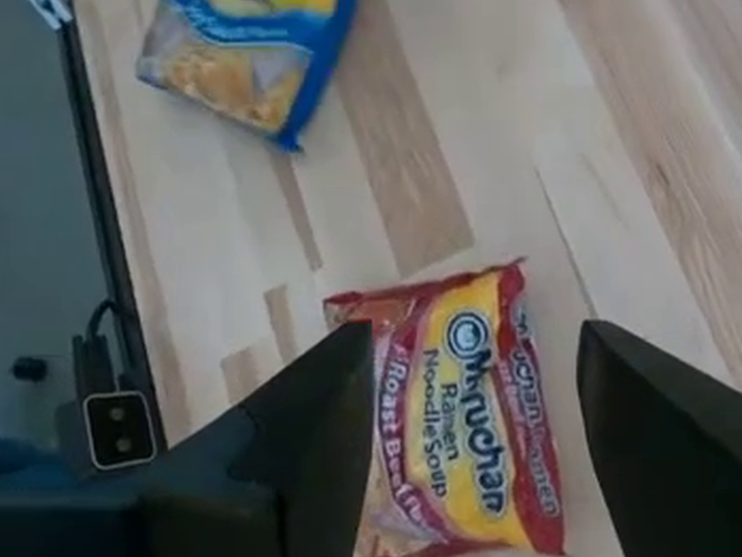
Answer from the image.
> What's the sideways correction so the jaws line up with the blue Maruchan packet (m)?
Left 0.114 m
> Along the approach direction, how far must the gripper still advance to reach the blue Maruchan packet (m)?
0.329 m
